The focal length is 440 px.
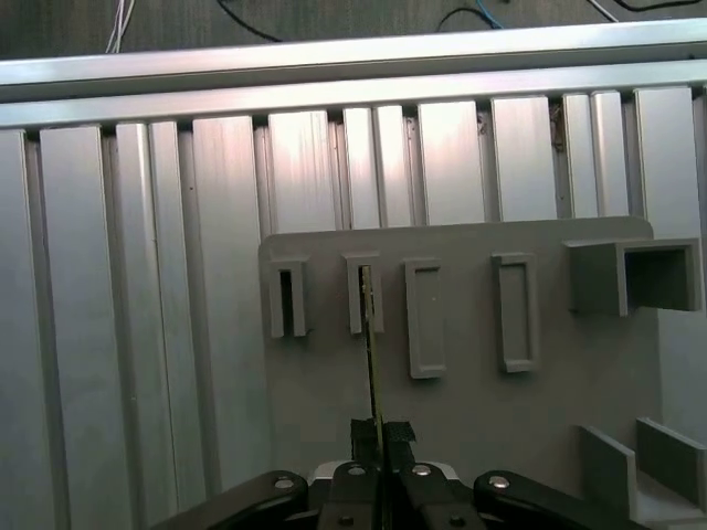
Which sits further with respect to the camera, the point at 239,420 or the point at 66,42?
the point at 66,42

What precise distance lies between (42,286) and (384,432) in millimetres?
198

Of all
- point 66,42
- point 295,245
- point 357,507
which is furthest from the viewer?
point 66,42

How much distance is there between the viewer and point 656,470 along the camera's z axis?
0.702 feet

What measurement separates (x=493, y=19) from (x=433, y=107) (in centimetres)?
102.8

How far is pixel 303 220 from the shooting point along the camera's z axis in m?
0.23

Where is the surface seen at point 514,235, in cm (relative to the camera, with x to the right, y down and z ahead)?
(8.4, -1.8, 22.6)

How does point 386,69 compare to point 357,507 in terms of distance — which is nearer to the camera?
point 357,507

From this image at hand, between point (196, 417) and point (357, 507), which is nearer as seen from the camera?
point (357, 507)

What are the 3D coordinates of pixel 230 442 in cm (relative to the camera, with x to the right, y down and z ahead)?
(-6.4, 9.0, 22.9)

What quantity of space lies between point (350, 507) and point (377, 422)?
6.3 cm

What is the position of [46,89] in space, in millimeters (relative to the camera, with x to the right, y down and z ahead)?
(-159, -95, 226)

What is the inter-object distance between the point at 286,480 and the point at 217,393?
0.442 ft

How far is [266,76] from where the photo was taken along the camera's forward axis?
0.757 feet

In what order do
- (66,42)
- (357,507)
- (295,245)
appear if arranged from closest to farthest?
(357,507) < (295,245) < (66,42)

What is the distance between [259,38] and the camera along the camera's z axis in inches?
41.17

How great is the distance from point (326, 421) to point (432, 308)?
0.257 feet

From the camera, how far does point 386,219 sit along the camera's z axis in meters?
0.23

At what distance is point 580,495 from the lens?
8.86 inches

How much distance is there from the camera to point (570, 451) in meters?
0.23

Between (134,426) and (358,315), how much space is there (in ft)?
0.43

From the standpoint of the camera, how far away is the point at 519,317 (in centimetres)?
21.6

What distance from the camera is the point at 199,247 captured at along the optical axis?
0.23 metres
